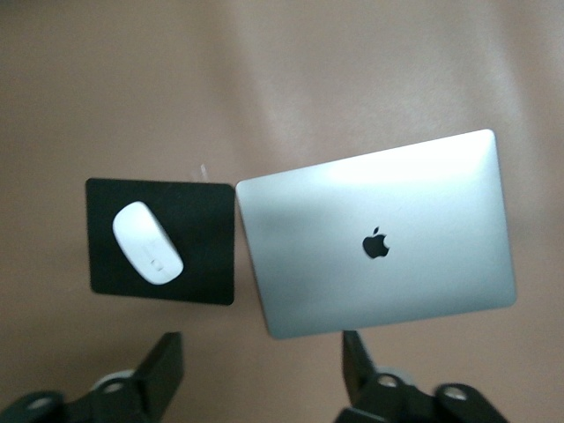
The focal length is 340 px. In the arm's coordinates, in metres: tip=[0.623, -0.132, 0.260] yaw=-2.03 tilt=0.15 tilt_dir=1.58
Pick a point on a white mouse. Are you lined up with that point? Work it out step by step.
White mouse: pixel (146, 256)
Going straight down, the gripper lands at: (304, 232)
Error right in the image: about -0.200 m
Error up in the image: about -0.027 m
Image right, in the arm's axes = (cos(yaw), sin(yaw)) = (cos(-2.03), sin(-2.03)) = (-0.443, -0.896)
Image up, in the arm's axes = (-sin(yaw), cos(yaw)) = (0.896, -0.443)
Move = error right * image right + error up * image up = -0.200 * (-0.443, -0.896) + (-0.027) * (0.896, -0.443) = (0.064, 0.191) m
Target = tip + move = (0.623, -0.132) + (0.064, 0.191) = (0.687, 0.059) m
Length of the move = sqrt(0.064^2 + 0.191^2) = 0.201 m
Lined up (within 0.02 m)? 0.201 >= 0.02, so no
